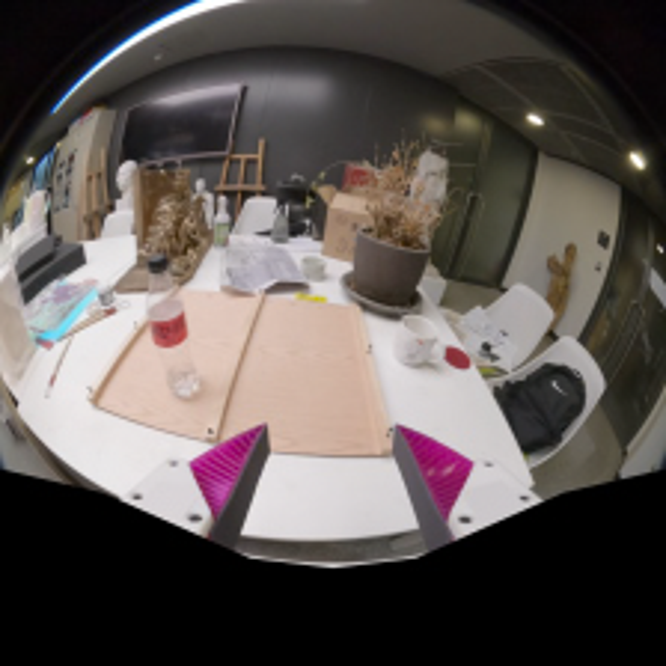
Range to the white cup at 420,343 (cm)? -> Roughly 52 centimetres.
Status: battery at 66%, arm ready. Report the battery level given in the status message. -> 66%
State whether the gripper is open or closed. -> open
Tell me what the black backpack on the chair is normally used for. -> carrying belongings
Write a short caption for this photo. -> Cluttered white table in an art room
